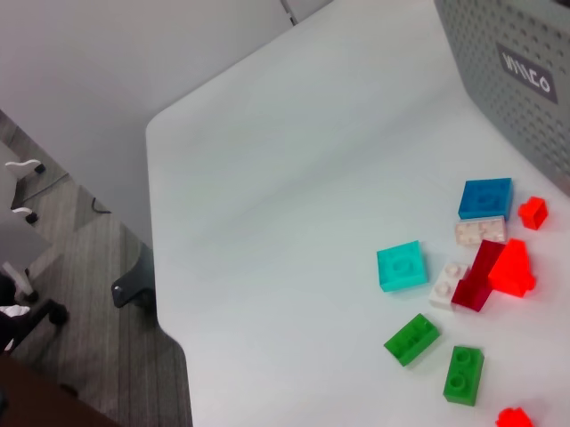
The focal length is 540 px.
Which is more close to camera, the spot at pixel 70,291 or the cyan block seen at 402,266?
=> the cyan block seen at 402,266
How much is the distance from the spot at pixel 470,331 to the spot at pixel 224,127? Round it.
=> 39 centimeters
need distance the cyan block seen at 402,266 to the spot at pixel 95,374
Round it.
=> 140 centimeters
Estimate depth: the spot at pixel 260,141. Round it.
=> 58 centimeters
